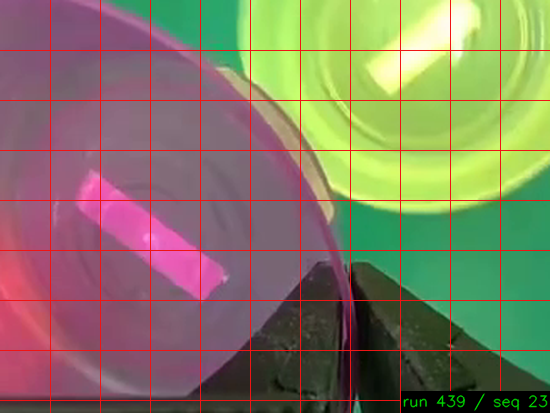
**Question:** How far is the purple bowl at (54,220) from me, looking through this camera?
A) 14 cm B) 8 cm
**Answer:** A)

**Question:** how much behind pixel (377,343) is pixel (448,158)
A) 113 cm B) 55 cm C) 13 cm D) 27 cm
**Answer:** C)

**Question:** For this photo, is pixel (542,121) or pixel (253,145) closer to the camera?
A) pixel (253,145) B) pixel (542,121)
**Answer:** A)

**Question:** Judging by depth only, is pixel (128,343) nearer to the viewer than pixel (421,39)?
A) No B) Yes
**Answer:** B)

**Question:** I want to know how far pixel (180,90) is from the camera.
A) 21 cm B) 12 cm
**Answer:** B)

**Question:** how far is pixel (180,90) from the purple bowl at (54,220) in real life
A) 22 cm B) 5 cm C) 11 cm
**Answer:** B)

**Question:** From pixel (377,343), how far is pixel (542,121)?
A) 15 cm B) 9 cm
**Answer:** A)

